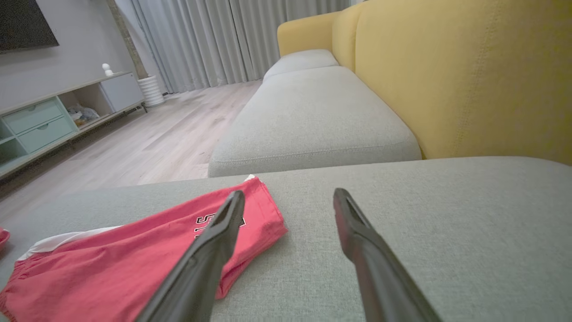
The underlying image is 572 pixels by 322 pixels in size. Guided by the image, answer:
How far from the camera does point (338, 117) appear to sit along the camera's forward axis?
2.046 feet

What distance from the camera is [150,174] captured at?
1.332m

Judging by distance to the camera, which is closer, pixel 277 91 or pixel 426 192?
pixel 426 192

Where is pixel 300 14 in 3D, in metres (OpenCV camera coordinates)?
(0.192, -2.268, 2.998)

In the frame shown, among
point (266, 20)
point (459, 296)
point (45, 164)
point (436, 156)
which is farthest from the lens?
point (266, 20)

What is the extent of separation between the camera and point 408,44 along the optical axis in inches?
23.37

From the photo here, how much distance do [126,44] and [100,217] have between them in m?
3.363

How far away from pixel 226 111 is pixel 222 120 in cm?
28.1

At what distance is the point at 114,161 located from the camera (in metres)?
1.610

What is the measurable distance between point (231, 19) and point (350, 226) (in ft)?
12.590

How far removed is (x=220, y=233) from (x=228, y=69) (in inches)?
152.57

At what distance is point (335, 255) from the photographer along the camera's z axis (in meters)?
0.231

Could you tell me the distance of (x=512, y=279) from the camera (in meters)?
0.186

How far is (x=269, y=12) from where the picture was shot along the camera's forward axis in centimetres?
300.2

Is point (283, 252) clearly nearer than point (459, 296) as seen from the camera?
No

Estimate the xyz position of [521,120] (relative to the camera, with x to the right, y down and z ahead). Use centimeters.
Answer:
(43.1, -10.7, 38.3)

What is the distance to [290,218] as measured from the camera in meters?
0.288

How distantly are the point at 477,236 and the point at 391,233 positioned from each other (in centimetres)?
8.7

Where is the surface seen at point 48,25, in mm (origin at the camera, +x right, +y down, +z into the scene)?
(-2280, -1483, 1949)

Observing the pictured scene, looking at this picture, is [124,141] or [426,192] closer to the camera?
[426,192]

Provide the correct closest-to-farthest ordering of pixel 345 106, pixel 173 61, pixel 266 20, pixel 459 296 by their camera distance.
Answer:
pixel 459 296, pixel 345 106, pixel 266 20, pixel 173 61

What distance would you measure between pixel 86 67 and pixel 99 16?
739 millimetres

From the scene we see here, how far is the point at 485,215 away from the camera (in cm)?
24.9
